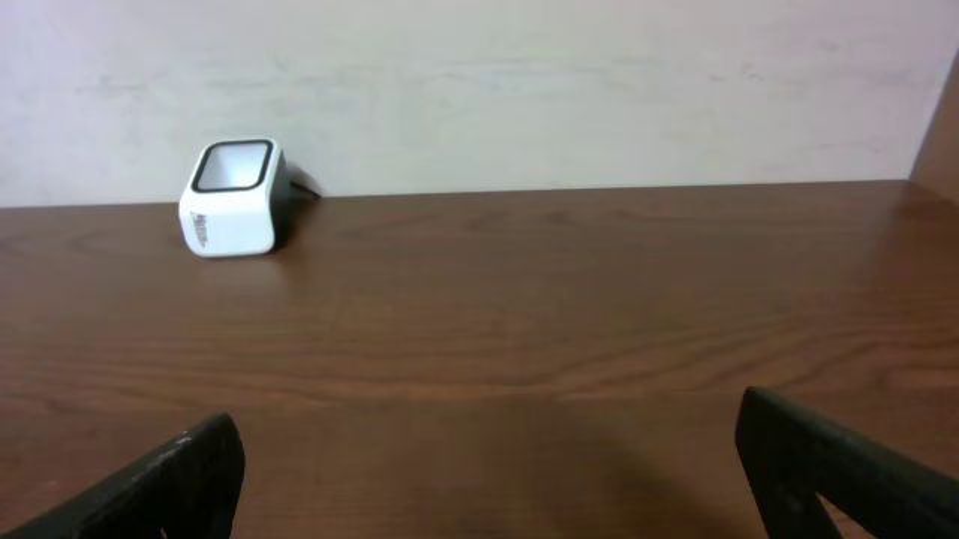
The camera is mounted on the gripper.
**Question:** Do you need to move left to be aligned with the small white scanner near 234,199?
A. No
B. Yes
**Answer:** B

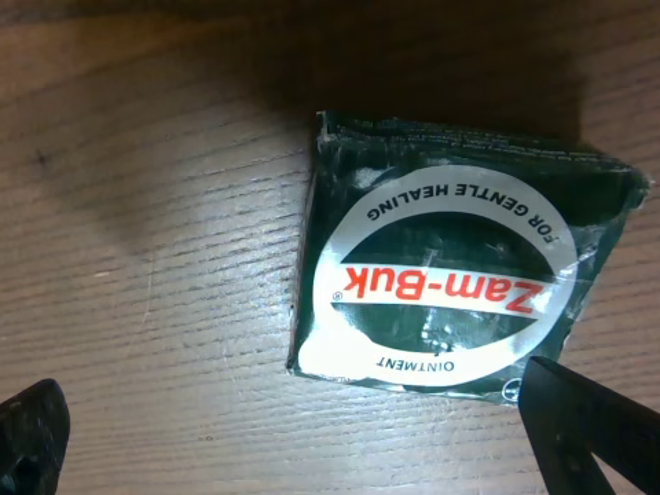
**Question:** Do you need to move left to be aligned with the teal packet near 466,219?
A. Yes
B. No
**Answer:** B

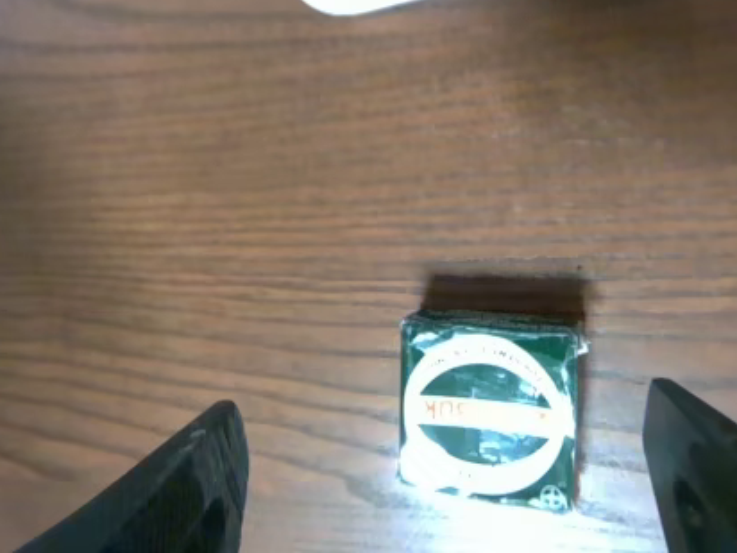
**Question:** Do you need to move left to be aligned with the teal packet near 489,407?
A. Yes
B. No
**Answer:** B

